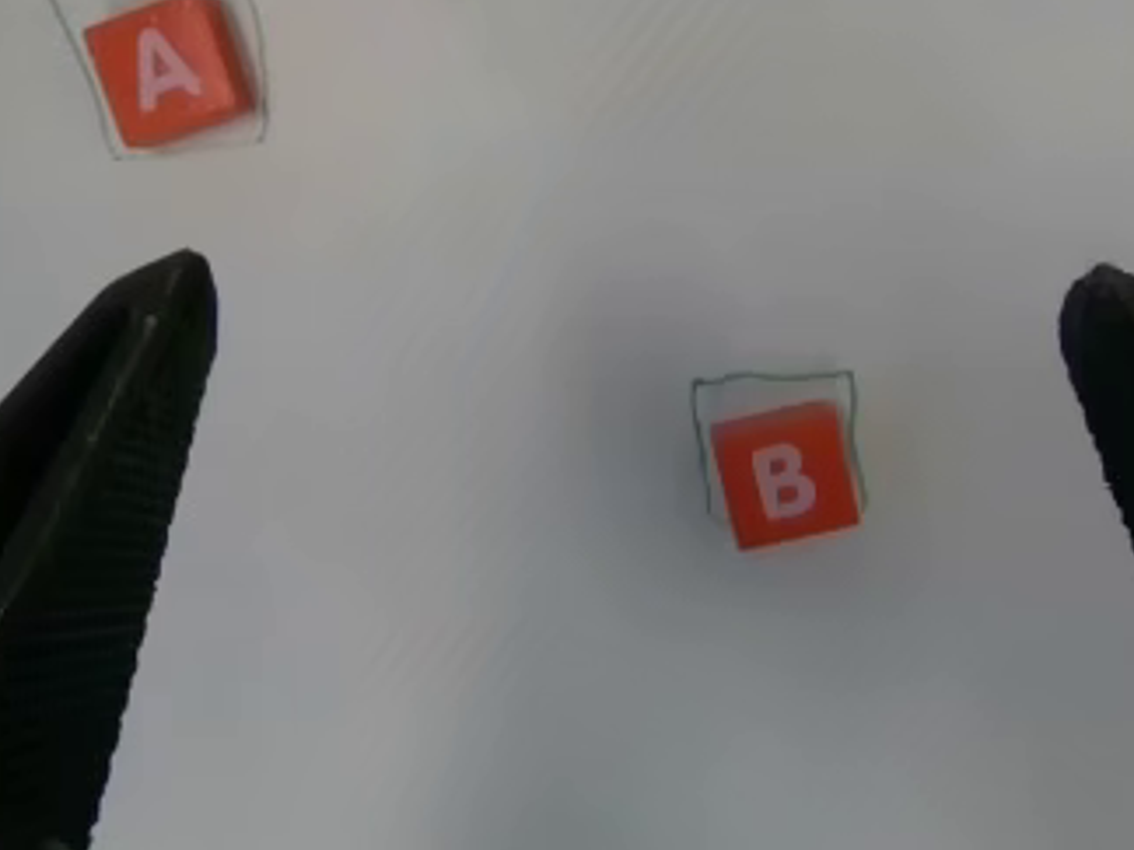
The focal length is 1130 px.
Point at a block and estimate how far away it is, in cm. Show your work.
Position in the image: (778, 449)
Endpoints: (771, 409), (801, 535)
Span in the image = sqrt((801 - 771)**2 + (535 - 409)**2) = 130 px
True span ~ 3.1 cm
Depth = focal length * true span / span in the image = 1130 * 3.1 / 130 = 26.9 cm
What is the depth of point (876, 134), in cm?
27.1
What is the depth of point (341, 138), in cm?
27.9
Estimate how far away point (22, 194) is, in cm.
28.6
